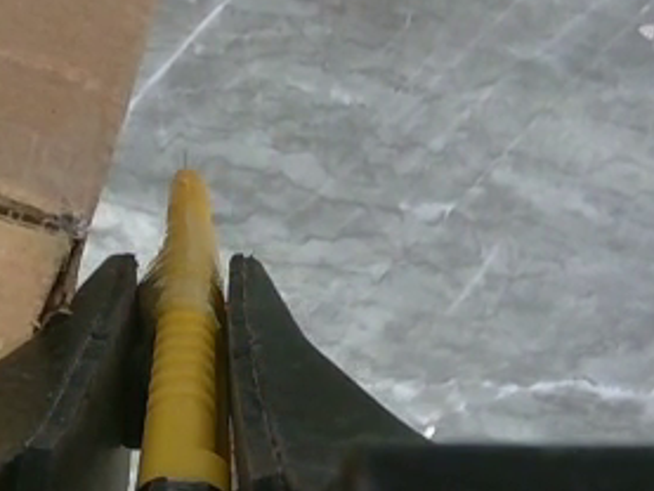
What's the straight distance from the spot at (109, 298) over to the spot at (435, 397)? Use a full sentence. The real-world distance between the spot at (109, 298) and the spot at (435, 397) is approximately 22.6 centimetres.
What's the straight distance from the spot at (560, 334) over to the spot at (423, 371)? Use a full sentence. The real-world distance between the spot at (560, 334) and the spot at (423, 371) is approximately 4.7 centimetres.
What's the straight distance from the spot at (187, 31) over to the spot at (67, 390)? Use a full sentence. The real-world distance between the spot at (187, 31) and the spot at (67, 390) is approximately 20.3 centimetres.
Depth to the spot at (423, 371), please. Use a full sentence. From where the picture was taken, the spot at (423, 371) is about 32.9 centimetres away.
Which object, the spot at (187, 31) or the spot at (67, 390), has more distance to the camera? Use a full sentence. Ranking the spot at (187, 31) and the spot at (67, 390) by depth, the farther comes out as the spot at (187, 31).
The spot at (428, 126) — depth? Use a full sentence. The distance between the lens and the spot at (428, 126) is 29.5 centimetres.
Which is the closer of the two, the spot at (560, 334) or the spot at (109, 298)? Use a full sentence. Out of the spot at (560, 334) and the spot at (109, 298), closest to the camera is the spot at (109, 298).
